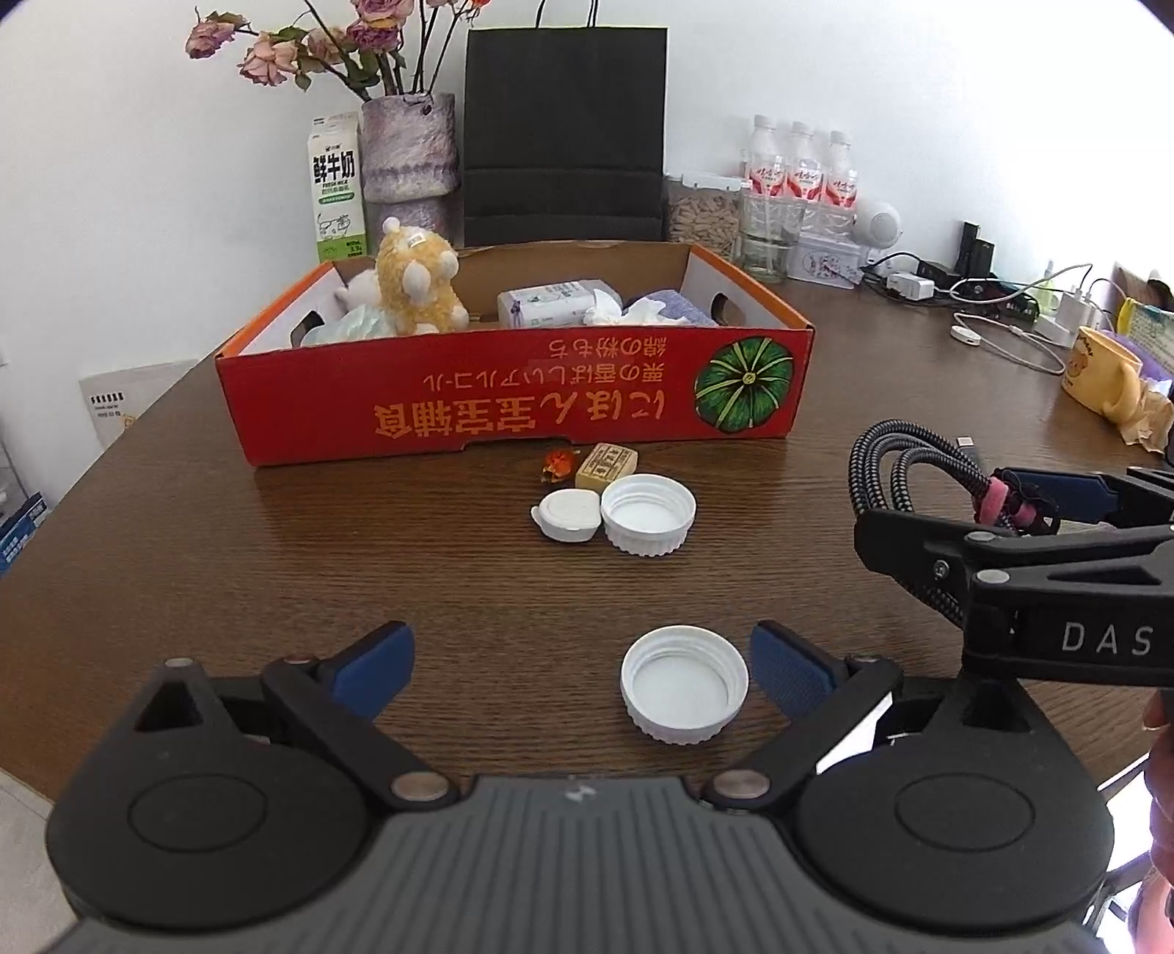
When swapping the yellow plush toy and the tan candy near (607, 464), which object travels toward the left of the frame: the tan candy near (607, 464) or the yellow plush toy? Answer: The tan candy.
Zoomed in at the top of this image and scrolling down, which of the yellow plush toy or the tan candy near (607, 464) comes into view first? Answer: The yellow plush toy.
